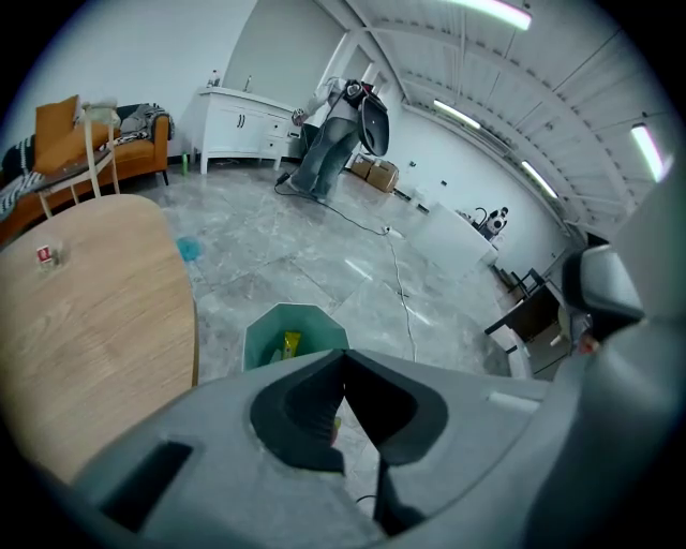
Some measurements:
**Report the depth value at the spot at x=215, y=211. Answer in millimeters.**
It's about 871 mm away.

**From where the camera stands, is the spot at x=460, y=139 or the spot at x=367, y=320 closer?**
The nearer one is the spot at x=367, y=320.

**what is distance of the spot at x=397, y=291 to the camera
Answer in millimeters.**
Depth: 1061 mm.

**how much behind the spot at x=345, y=341 is the spot at x=406, y=257
Answer in millimeters.**
The spot at x=406, y=257 sits 1139 mm further back.

**In this picture, how far from the camera is the spot at x=419, y=196 (millimeters)?**
Looks like 4387 mm.

